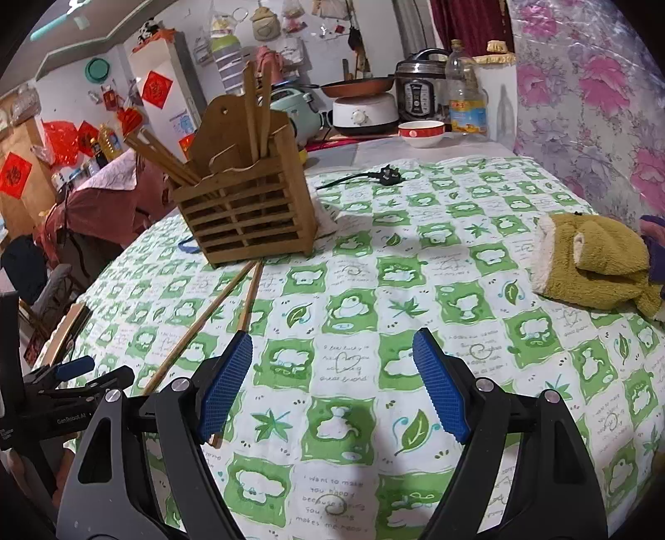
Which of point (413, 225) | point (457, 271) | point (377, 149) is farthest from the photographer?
point (377, 149)

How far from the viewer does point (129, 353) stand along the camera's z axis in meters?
0.21

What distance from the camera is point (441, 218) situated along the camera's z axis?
10.83 inches

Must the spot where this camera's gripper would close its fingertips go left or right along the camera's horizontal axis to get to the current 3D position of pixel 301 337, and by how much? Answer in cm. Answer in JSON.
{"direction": "left", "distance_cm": 2.6}

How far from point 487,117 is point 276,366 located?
2.377 ft

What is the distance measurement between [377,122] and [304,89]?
0.30 m

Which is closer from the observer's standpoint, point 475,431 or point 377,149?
point 475,431

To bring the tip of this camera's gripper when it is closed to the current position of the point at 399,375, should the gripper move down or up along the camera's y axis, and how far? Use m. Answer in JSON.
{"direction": "down", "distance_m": 0.033}

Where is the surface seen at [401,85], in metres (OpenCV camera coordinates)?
(0.222, -0.581, 0.654)

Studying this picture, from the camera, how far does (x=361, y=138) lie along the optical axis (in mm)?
754

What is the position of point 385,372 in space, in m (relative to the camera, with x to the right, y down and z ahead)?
(0.034, 0.069, 0.153)

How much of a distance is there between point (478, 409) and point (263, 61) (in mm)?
2232

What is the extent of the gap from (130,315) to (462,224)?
44.0cm

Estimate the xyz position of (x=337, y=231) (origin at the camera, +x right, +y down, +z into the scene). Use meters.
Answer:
(0.006, -0.041, 0.306)

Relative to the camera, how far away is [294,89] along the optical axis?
2.371 ft

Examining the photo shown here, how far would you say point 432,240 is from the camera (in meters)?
0.25

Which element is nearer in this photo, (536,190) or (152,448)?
(152,448)

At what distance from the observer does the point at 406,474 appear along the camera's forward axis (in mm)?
98

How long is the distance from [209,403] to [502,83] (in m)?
0.89

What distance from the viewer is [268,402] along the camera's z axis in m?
0.15

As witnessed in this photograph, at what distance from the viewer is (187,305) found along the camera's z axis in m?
0.26

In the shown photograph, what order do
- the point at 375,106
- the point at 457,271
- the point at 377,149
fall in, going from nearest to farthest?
the point at 457,271 < the point at 377,149 < the point at 375,106

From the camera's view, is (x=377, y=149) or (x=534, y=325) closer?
(x=534, y=325)

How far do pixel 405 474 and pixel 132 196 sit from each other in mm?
2003

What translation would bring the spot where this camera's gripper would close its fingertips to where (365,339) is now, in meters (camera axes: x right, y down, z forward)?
(0.022, 0.016, 0.049)

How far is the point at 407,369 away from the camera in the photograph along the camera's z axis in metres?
0.15

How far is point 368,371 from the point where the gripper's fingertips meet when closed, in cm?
4.8
